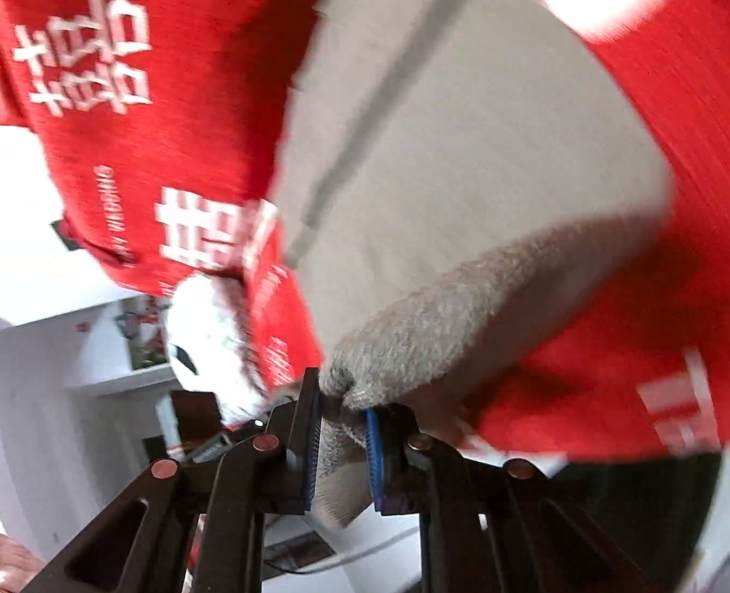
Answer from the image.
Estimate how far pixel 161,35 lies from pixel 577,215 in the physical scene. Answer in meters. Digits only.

0.488

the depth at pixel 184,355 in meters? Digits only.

1.076

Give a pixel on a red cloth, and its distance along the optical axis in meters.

143,105, 0.384 metres

